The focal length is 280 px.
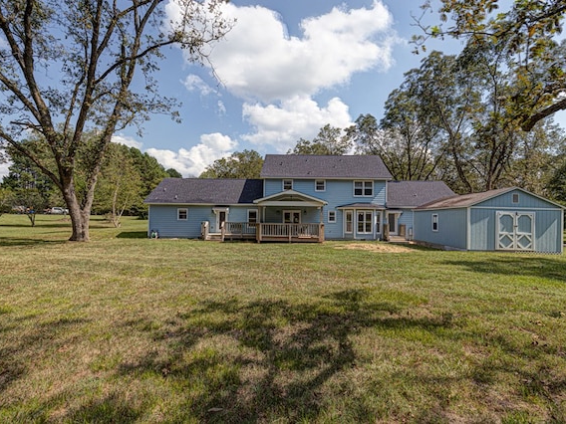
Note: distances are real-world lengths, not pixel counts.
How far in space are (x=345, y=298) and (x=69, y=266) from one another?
8.34 m

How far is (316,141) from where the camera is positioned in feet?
126

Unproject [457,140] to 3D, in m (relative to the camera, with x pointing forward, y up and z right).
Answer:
(27.67, 7.26, 17.88)

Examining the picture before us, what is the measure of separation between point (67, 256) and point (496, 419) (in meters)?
12.8

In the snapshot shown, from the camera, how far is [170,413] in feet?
7.69

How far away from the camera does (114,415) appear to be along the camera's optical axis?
7.65 feet

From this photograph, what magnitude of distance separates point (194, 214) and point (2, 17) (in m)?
13.4

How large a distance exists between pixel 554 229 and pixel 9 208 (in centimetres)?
4428

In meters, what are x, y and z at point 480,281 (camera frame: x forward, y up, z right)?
(6.99, -1.79, 5.12)

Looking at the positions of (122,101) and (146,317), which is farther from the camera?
(122,101)

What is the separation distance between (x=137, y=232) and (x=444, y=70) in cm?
3186

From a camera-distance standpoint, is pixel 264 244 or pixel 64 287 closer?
pixel 64 287

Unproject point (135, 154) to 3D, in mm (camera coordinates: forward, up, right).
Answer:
(60763, 12413, -32010)

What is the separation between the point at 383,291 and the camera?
595 cm

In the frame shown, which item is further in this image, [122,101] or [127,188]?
[127,188]

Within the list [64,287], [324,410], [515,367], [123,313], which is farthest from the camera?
[64,287]

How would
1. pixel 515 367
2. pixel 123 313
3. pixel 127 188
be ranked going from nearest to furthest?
pixel 515 367
pixel 123 313
pixel 127 188

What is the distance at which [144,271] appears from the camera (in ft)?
26.0

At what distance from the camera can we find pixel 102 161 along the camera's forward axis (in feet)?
49.3

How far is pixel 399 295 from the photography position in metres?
5.65

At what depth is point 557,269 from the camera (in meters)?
8.74

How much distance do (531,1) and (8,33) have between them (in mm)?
19566

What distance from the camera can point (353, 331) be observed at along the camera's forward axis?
3.93 metres
